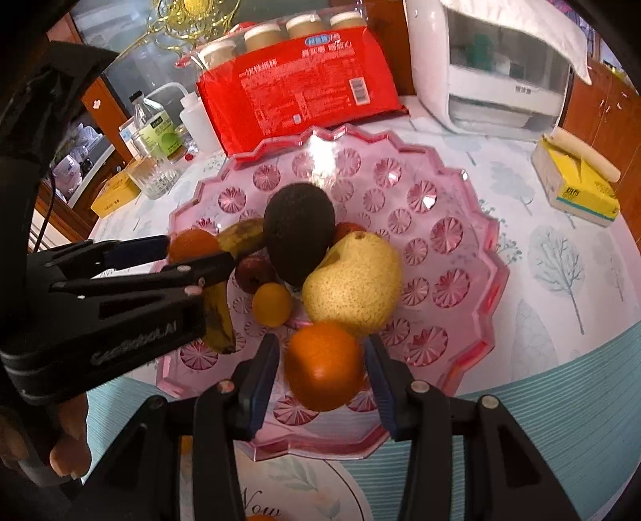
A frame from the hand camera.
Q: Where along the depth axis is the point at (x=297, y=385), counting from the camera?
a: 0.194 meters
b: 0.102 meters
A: b
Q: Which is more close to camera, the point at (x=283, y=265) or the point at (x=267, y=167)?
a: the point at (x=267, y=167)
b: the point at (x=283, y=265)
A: b
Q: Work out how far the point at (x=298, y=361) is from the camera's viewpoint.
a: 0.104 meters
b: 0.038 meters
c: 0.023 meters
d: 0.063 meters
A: a
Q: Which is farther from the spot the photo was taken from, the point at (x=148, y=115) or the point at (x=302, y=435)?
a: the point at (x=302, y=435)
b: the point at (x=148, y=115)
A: b
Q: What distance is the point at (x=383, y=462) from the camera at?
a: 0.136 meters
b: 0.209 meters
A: a
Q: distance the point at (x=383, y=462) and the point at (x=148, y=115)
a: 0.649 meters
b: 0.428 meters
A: a
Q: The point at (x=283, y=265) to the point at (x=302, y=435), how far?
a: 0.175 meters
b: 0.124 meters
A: b
